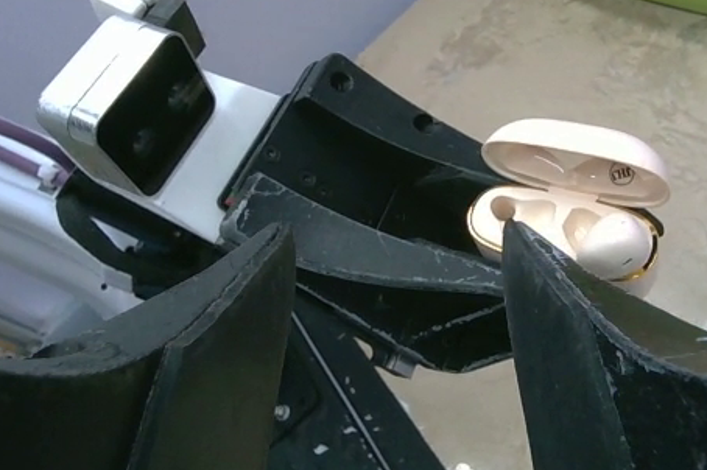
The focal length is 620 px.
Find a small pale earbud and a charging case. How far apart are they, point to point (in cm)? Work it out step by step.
Small pale earbud: pixel (615, 248), depth ≈ 15.6 cm
Charging case: pixel (578, 173), depth ≈ 17.4 cm
Difference in the image plane ≈ 1.9 cm
Depth difference = 17.4 - 15.6 = 1.8 cm
Total distance = √(difference in the image plane² + depth difference²) = √(1.9² + 1.8²) = 2.6 cm
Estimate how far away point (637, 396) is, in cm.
6.2
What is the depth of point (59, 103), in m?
0.17
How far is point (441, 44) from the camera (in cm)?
73.1
